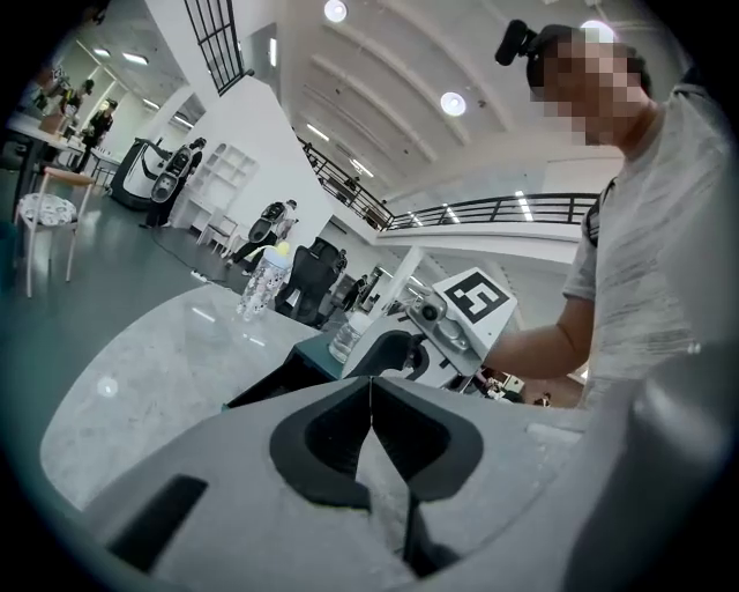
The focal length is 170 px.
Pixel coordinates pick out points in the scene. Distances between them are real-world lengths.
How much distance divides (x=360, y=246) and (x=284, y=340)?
5.518 meters

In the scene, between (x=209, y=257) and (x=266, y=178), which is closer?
(x=209, y=257)

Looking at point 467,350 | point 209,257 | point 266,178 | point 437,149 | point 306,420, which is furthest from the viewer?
point 437,149

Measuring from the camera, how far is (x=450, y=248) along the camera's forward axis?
284.6 cm

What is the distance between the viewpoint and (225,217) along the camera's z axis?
2.678 meters

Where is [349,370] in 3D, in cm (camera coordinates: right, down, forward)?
(-2.1, 7.6, 16.0)

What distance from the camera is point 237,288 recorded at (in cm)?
234.5

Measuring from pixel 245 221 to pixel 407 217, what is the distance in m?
4.454

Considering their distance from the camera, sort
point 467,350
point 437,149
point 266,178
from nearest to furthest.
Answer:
point 467,350 → point 266,178 → point 437,149

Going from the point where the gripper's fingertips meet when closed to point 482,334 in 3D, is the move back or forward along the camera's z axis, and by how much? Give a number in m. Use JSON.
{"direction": "forward", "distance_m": 0.032}

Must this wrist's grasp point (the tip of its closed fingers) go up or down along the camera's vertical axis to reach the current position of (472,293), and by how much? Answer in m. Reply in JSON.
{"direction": "up", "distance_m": 0.053}

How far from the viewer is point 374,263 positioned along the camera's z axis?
5747 millimetres

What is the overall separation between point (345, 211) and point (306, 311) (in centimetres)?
438.5

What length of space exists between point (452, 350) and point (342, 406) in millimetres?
133

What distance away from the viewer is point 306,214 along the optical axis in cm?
344.7

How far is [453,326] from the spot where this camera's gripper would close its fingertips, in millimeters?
100

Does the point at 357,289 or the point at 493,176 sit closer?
the point at 493,176

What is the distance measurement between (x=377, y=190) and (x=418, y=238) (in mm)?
3394

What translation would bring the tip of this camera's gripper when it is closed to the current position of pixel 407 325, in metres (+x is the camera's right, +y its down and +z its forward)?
(0.034, -0.016, 0.087)

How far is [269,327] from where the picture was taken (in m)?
0.478

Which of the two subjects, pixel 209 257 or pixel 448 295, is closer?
pixel 448 295

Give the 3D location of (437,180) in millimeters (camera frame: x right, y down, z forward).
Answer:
(1856, -3136, 4205)

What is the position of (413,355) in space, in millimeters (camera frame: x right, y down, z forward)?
(49, 71, 187)

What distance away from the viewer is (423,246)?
354.3cm

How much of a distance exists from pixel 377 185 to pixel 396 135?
6.116 ft

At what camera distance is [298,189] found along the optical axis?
3.211 meters

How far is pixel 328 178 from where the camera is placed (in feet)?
15.656
